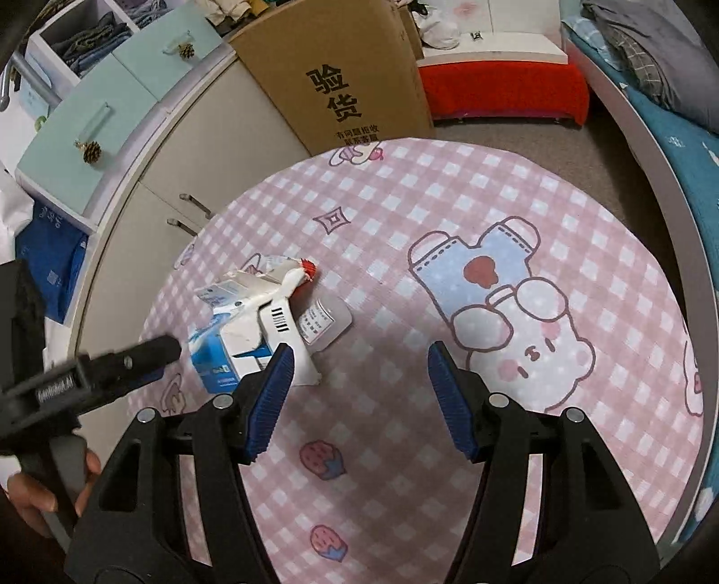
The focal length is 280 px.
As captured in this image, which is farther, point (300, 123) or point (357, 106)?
point (300, 123)

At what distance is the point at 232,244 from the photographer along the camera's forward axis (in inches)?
9.83

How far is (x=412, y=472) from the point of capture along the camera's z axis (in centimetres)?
12.4

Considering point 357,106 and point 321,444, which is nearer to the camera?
point 321,444

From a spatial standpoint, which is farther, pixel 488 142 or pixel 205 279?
pixel 488 142

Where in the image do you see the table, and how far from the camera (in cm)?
(449, 215), 17.7 cm

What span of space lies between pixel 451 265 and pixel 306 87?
81.4cm

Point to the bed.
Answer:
[664, 126]

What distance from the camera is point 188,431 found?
0.063 m

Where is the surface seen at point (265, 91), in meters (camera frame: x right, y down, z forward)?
(-0.313, -0.600, 0.711)

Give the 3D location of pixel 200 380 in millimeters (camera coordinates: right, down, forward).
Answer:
(-143, 92, 202)

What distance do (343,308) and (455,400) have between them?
0.351 feet

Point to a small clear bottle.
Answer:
(325,321)

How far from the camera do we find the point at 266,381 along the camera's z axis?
0.088m

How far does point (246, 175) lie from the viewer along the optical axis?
0.723 m

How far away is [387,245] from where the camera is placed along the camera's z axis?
186 millimetres

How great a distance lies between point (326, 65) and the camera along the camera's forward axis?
61.6 cm

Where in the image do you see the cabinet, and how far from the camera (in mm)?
(202, 148), 563 mm

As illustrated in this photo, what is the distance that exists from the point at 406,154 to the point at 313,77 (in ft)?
2.247

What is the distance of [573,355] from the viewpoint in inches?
4.55

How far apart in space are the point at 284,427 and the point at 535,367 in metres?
0.159
